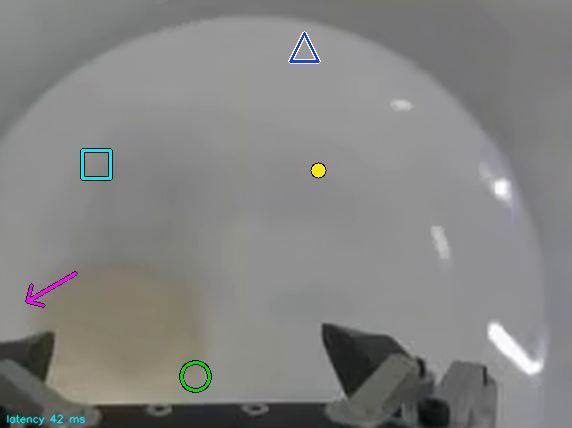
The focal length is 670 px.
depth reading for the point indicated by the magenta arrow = 295 mm.
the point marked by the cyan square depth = 298 mm.
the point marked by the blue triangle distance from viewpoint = 318 mm.
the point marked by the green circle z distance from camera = 330 mm.
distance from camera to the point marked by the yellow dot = 343 mm.
